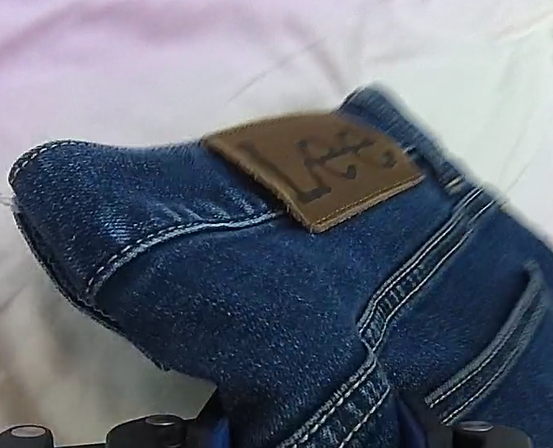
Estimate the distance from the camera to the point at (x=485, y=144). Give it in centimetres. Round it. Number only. 34
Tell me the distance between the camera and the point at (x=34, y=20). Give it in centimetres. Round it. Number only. 26
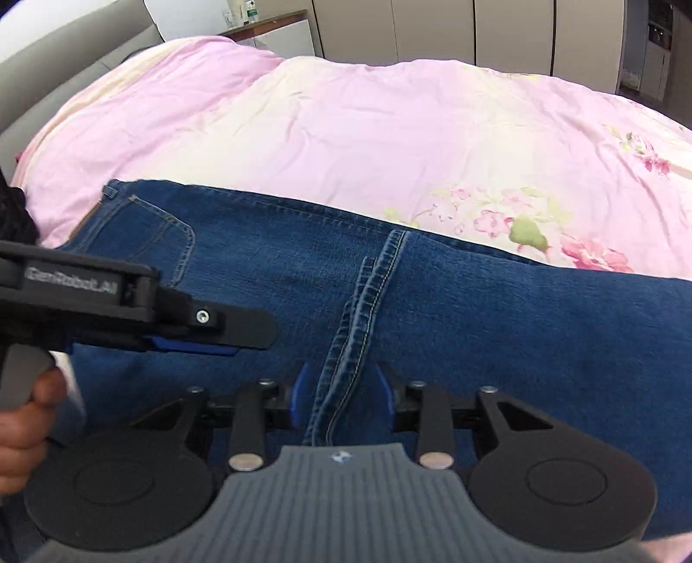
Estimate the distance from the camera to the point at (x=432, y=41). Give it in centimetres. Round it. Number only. 125
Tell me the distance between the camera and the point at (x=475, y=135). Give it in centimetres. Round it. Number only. 34
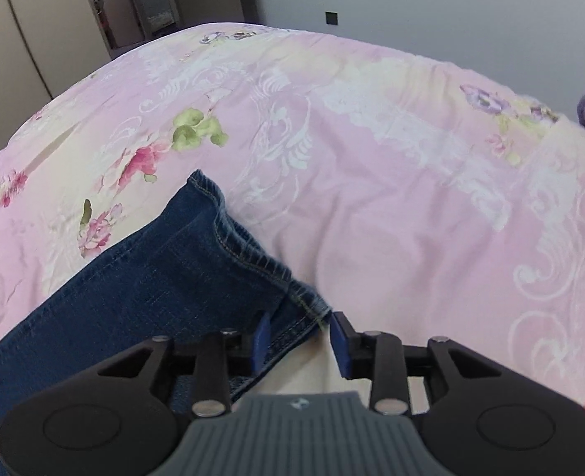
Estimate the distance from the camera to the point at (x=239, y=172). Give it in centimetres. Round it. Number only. 32
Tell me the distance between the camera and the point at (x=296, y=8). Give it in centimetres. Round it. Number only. 166
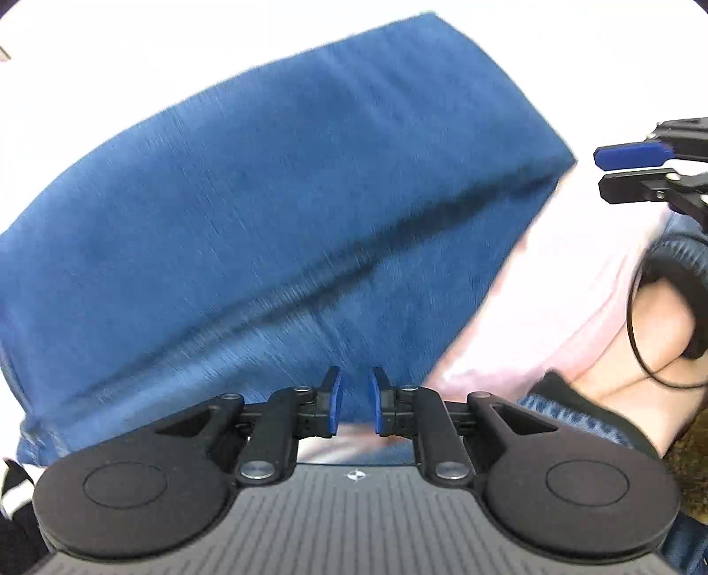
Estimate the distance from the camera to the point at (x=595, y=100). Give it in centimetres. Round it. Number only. 24
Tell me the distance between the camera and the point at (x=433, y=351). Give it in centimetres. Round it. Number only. 20
